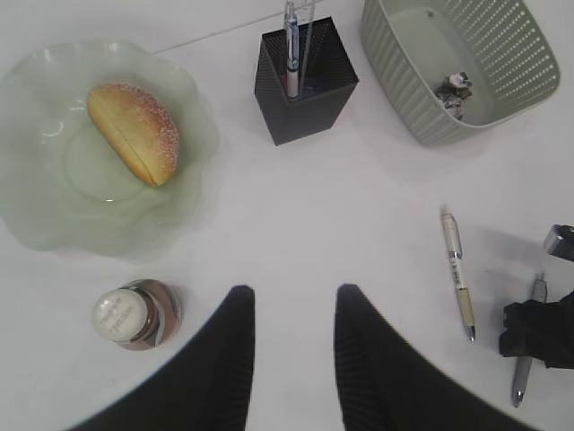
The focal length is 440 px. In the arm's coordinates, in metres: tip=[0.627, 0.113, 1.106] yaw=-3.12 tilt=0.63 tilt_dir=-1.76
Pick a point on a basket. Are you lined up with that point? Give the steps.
Basket: at (404, 91)
Spot straight below the gripper: (241, 313)
Offset right in the picture ≈ 0.163 m
Offset up in the picture ≈ 0.233 m
Picture right, in the arm's axes = (cos(yaw), sin(yaw)) = (cos(-3.12), sin(-3.12)) = (-1.000, -0.022)
Picture up, in the arm's axes = (-sin(yaw), cos(yaw)) = (0.022, -1.000)
Move = offset right · picture right + offset up · picture up = 0.163 · (-1.000, -0.022) + 0.233 · (0.022, -1.000) = (-0.158, -0.237) m
Goal = tip + move = (0.627, 0.113) + (-0.158, -0.237) = (0.469, -0.124) m
Length of the move = √((-0.158)² + (-0.237)²) = 0.285 m
Lined up (within 0.02 m)? 0.285 ≥ 0.02, so no
